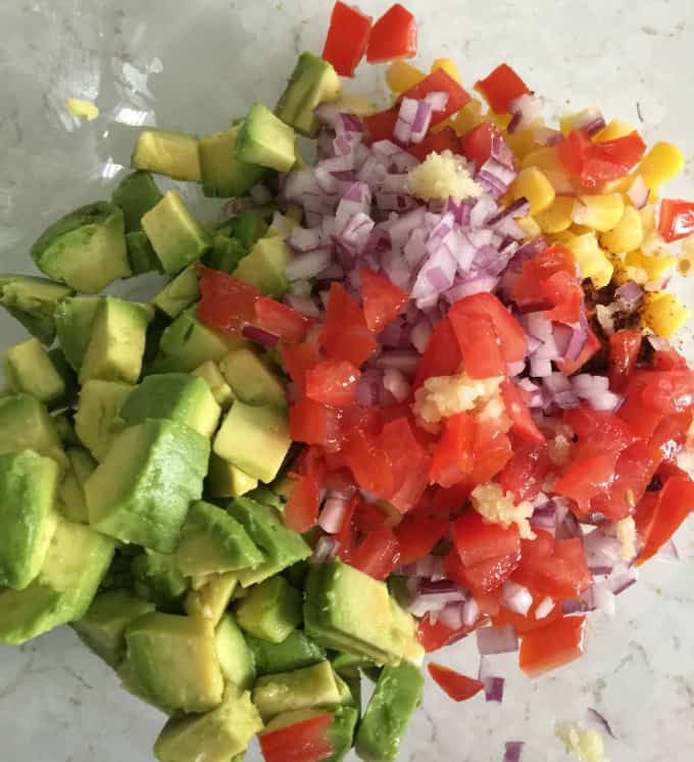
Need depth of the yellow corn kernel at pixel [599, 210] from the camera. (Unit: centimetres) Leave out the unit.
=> 24.9
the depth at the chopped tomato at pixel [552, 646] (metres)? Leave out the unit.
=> 0.253
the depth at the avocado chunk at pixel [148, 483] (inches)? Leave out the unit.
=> 8.5
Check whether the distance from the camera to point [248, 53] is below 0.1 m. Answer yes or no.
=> No.
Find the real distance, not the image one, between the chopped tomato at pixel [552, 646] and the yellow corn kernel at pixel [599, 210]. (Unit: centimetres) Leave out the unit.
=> 8.4
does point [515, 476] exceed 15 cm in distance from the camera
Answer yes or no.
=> Yes.
